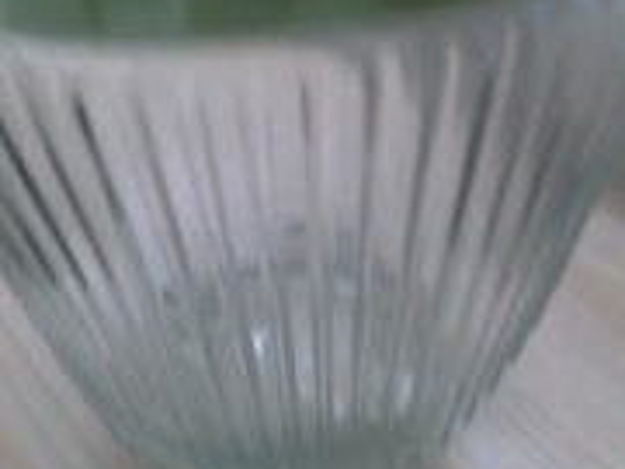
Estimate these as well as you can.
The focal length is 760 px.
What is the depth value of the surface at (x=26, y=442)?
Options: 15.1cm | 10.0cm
15.1cm
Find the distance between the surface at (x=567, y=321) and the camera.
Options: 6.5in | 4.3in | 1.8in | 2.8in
6.5in
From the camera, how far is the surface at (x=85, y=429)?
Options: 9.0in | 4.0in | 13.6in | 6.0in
6.0in
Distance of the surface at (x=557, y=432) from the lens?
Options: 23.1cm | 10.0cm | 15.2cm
15.2cm
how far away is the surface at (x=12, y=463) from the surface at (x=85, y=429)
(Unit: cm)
1.6cm
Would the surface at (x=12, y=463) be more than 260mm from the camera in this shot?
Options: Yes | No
No
